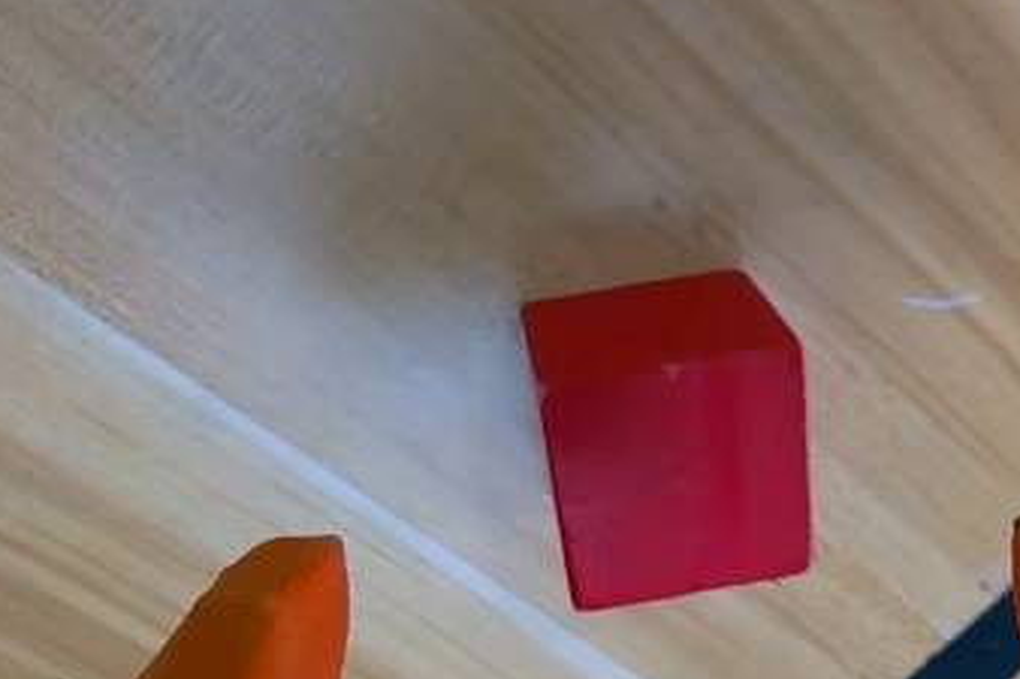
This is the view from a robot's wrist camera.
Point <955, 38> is 0.0 cm above the table.
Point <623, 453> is 4.1 cm above the table.
